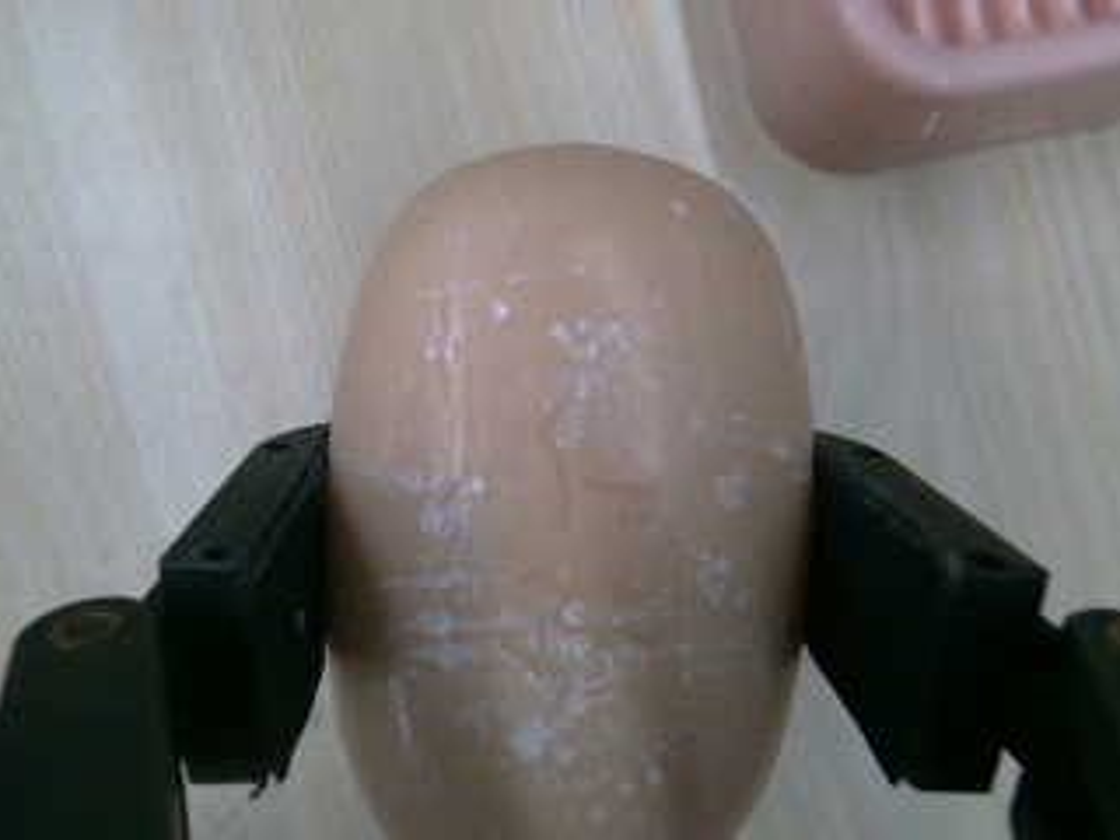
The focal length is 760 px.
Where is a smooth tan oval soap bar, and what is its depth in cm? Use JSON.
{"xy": [572, 491], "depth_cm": 7.1}
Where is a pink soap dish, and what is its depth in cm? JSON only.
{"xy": [897, 82], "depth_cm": 11.8}
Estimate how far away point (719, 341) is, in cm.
7.5
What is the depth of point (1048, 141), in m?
0.151
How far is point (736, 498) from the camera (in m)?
0.075
